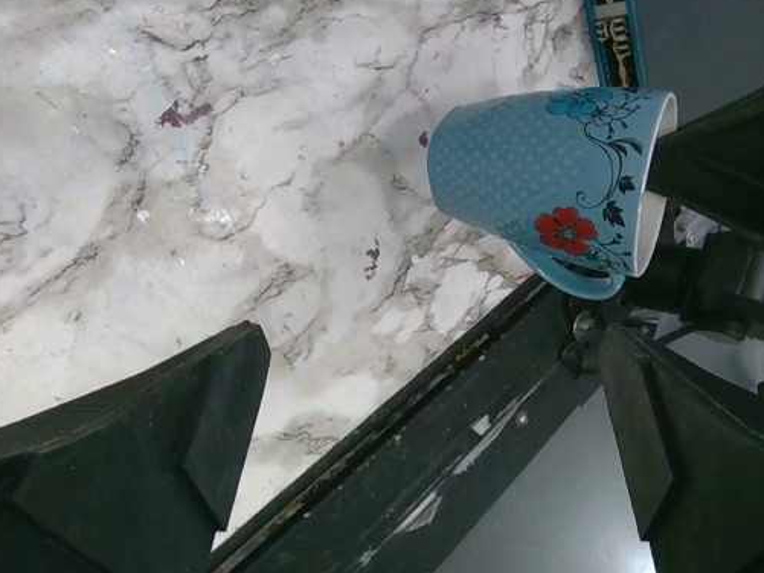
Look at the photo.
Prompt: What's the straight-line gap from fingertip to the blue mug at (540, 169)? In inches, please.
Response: 4.9 inches.

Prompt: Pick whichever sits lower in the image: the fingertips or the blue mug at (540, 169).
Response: The fingertips.

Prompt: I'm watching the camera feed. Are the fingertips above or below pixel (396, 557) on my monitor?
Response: Above.

